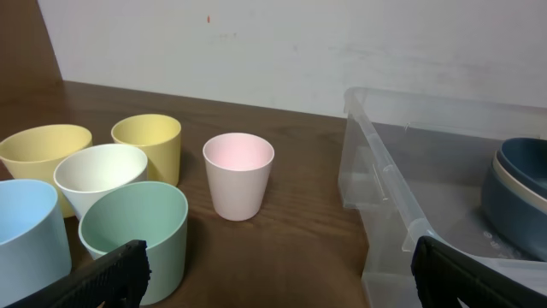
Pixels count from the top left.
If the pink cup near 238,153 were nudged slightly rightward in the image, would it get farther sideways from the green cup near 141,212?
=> yes
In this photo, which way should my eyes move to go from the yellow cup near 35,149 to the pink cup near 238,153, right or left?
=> right
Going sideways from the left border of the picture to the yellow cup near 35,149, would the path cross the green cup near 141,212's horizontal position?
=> no
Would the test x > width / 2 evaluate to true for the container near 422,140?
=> yes
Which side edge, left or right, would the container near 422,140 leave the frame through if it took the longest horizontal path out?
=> left
